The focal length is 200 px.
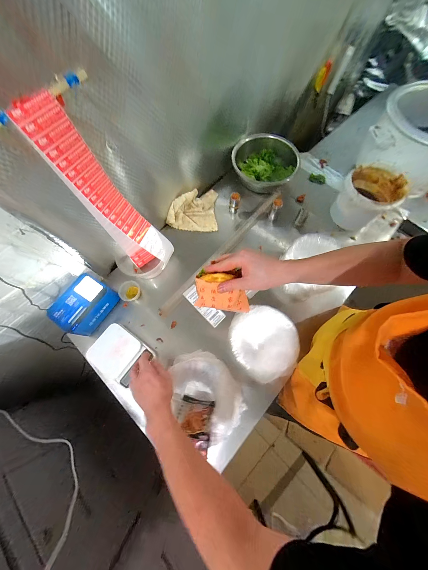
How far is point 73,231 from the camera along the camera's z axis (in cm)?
51.4

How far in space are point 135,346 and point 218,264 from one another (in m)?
0.416

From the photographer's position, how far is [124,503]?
1.825 feet

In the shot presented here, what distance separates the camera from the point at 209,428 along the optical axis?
462mm

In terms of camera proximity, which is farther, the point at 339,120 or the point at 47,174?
the point at 339,120

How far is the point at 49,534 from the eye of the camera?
398 mm

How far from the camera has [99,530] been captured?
1.568ft

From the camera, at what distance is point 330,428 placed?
44.4 cm

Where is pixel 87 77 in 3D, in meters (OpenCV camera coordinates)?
(-0.219, -0.361, 0.339)

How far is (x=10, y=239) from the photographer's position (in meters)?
0.422

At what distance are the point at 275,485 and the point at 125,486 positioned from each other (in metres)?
0.854

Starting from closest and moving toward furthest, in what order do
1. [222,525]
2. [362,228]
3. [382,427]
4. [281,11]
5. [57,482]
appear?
[382,427], [222,525], [281,11], [57,482], [362,228]

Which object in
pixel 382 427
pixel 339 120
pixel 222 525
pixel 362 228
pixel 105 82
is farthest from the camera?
pixel 339 120

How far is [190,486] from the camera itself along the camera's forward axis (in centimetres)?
29.5

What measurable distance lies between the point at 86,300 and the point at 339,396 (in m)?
0.661

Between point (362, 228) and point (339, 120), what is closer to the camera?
point (362, 228)

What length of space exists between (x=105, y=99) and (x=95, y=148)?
0.311 ft

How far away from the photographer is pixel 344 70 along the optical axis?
0.704m

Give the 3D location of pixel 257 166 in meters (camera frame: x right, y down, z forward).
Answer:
(0.175, -0.483, 0.793)

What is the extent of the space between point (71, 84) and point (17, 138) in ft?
0.433

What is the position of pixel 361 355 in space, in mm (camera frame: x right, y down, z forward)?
(217, 104, 289)

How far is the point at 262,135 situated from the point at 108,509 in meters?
1.272
